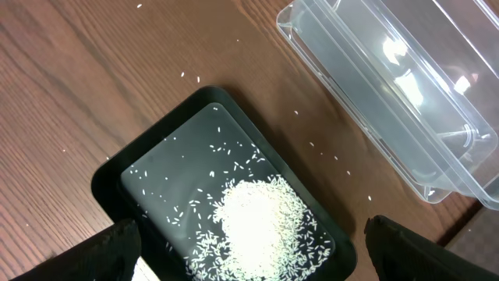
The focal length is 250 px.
[request] Distance the end effector must still advance to come level with the black tray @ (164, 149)?
(1) 31.3 cm
(2) 21.2 cm
[reply] (2) 21.2 cm
[request] To center the gripper on the black tray, go left or right?
(1) left
(2) right
[reply] (1) left
